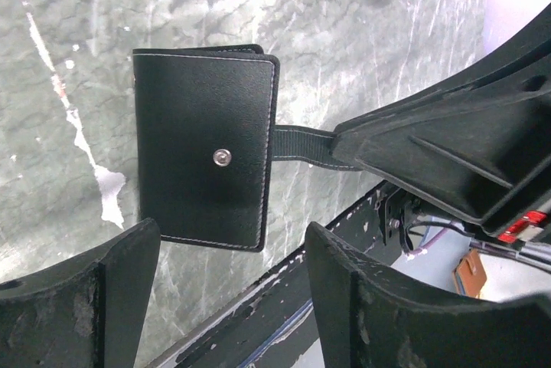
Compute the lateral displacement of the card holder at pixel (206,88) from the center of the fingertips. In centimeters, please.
Left: 1.4 cm
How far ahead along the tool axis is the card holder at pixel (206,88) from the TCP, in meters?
~0.060 m
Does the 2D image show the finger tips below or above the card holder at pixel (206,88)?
Below
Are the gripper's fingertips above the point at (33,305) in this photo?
Yes
